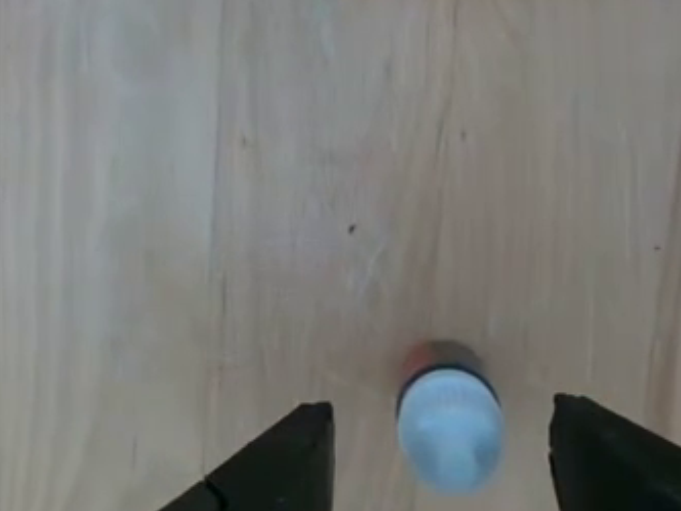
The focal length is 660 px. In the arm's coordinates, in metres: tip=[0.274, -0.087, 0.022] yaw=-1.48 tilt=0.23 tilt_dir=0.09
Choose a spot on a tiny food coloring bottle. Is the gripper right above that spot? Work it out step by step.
Tiny food coloring bottle: pixel (446, 426)
Where the gripper would land: (436, 414)
Gap right in the image ≈ 0.001 m
Gap up in the image ≈ -0.001 m
Image right, in the arm's axes = (cos(yaw), sin(yaw)) = (cos(-1.48), sin(-1.48)) = (0.091, -0.996)
Image up, in the arm's axes = (-sin(yaw), cos(yaw)) = (0.996, 0.091)
Move = gap right × image right + gap up × image up = 0.001 × (0.091, -0.996) + (-0.001) × (0.996, 0.091) = (-0.001, -0.001) m
Goal = tip + move = (0.274, -0.087) + (-0.001, -0.001) = (0.273, -0.088) m
Distance to move = √((-0.001)² + (-0.001)²) = 0.001 m
Lined up (within 0.02 m)? 0.001 < 0.02, so yes
